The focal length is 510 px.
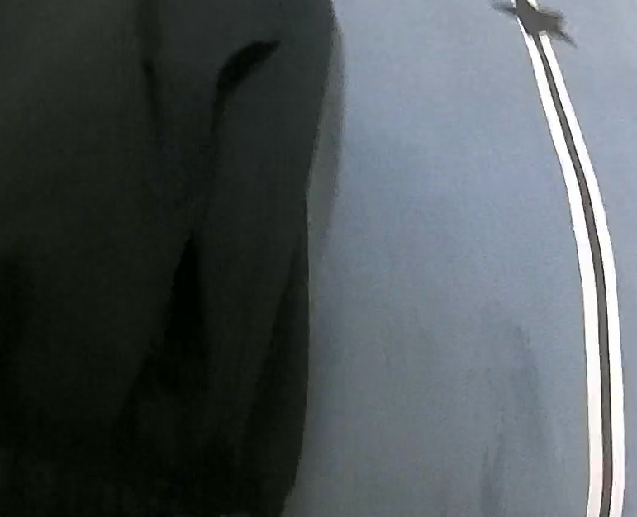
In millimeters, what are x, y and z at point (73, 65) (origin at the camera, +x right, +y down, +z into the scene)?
(-63, -58, 125)

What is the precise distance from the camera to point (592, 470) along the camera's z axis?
12.6cm

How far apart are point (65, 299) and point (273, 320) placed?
0.162 feet

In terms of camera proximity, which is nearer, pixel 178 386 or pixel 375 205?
pixel 178 386

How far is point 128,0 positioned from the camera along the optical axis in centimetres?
14.0

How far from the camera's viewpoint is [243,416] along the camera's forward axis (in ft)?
0.359

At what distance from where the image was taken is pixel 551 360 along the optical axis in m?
0.139

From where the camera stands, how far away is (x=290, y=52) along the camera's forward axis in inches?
6.38

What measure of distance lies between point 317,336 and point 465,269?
50 millimetres

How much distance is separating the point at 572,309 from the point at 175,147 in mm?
124

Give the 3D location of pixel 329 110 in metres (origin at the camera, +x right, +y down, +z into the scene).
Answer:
(0.005, -0.052, 0.174)

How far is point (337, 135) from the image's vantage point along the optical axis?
169mm

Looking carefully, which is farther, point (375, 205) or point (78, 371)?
point (375, 205)

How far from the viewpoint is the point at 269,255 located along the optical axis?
126 millimetres

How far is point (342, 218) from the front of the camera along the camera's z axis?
0.154m

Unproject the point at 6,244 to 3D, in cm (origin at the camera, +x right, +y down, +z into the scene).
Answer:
(-7.4, -0.7, 10.8)

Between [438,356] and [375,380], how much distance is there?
0.019 metres

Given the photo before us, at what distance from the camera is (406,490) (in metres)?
0.121

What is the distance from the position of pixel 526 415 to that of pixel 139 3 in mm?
167

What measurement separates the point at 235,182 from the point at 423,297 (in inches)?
2.37
